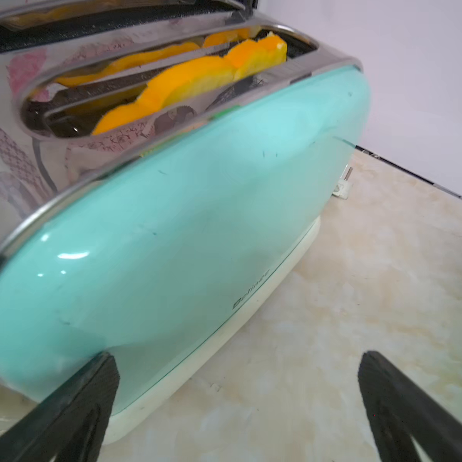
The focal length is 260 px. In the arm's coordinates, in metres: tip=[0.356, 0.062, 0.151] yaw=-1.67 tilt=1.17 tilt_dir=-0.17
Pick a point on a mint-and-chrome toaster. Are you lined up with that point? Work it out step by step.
Mint-and-chrome toaster: pixel (161, 247)
Where the gripper would land, going straight down: (208, 412)
Offset right in the picture ≈ -0.029 m
Offset up in the picture ≈ 0.028 m
Picture right, in the arm's axes = (cos(yaw), sin(yaw)) = (cos(-1.67), sin(-1.67)) = (-0.099, -0.995)
Picture up, in the arm's axes = (-sin(yaw), cos(yaw)) = (0.995, -0.099)
Move = offset right × picture right + offset up × picture up = -0.029 × (-0.099, -0.995) + 0.028 × (0.995, -0.099) = (0.031, 0.026) m
Target = tip + move = (0.356, 0.062) + (0.031, 0.026) = (0.387, 0.088) m
Length of the move = √(0.031² + 0.026²) = 0.040 m
Lined up (within 0.02 m)? 0.040 ≥ 0.02, so no
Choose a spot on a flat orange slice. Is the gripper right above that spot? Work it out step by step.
Flat orange slice: pixel (189, 80)
Where the gripper would land, going straight down: (208, 412)
Offset right in the picture ≈ -0.026 m
Offset up in the picture ≈ 0.090 m
Picture right, in the arm's axes = (cos(yaw), sin(yaw)) = (cos(-1.67), sin(-1.67)) = (-0.099, -0.995)
Picture up, in the arm's axes = (-sin(yaw), cos(yaw)) = (0.995, -0.099)
Move = offset right × picture right + offset up × picture up = -0.026 × (-0.099, -0.995) + 0.090 × (0.995, -0.099) = (0.092, 0.017) m
Target = tip + move = (0.356, 0.062) + (0.092, 0.017) = (0.448, 0.079) m
Length of the move = √(0.092² + 0.017²) = 0.094 m
Lined up (within 0.02 m)? 0.094 ≥ 0.02, so no
